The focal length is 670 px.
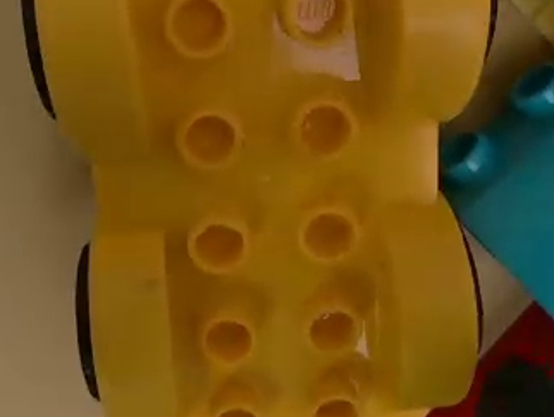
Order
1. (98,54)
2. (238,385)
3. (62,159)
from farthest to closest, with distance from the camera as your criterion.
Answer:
1. (62,159)
2. (238,385)
3. (98,54)

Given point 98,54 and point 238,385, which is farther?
point 238,385

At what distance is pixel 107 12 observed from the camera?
7.0 centimetres

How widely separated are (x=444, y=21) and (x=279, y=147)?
0.024 m

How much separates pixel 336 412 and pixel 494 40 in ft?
0.223

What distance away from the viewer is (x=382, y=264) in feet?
0.293

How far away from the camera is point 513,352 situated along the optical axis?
136 millimetres

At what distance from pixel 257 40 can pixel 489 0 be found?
2.6 cm

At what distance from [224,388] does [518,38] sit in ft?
0.254

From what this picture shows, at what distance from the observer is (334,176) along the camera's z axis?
87 millimetres

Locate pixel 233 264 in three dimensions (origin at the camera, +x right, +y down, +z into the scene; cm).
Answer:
(-0.6, 0.7, 8.6)

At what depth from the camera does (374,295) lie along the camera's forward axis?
0.301 ft

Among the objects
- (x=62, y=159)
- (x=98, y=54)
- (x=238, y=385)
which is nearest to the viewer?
(x=98, y=54)

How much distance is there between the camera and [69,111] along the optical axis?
0.248 ft

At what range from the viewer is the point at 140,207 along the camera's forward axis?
85 mm

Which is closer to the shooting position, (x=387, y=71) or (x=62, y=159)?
(x=387, y=71)

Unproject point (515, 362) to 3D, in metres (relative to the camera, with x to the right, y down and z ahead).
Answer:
(0.032, 0.020, 0.095)

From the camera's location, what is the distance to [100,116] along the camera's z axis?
76mm

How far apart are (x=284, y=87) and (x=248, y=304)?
0.029m

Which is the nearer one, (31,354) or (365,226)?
(365,226)

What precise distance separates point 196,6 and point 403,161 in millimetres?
33

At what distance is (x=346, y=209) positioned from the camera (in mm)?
86

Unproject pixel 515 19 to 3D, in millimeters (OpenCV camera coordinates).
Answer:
(41, -32, 118)
